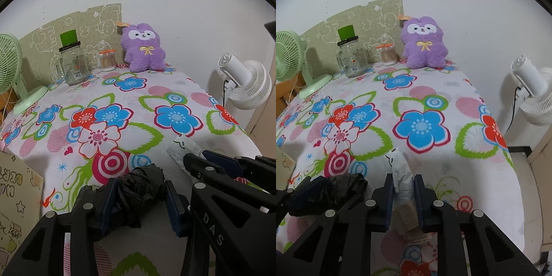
Operator: How far into the scene is point [387, 130], counting from the camera (meters)? Roughly is fine.
Robot: 0.19 m
Operator: Let me know whether point [490, 164] is farther from the camera than 0.3 m. Reply YES or NO.
Robot: NO
Operator: Of the two, point [444, 244] and the black roll @ [337, 191], which one is farther back?
Robot: the black roll @ [337, 191]
Operator: Is point [380, 57] more in the foreground than point [496, 185]? Reply YES or NO.
Robot: NO
Operator: How far from the black roll @ [337, 191] is point [488, 210] (meters)? Roughly is fine.
Robot: 0.16 m
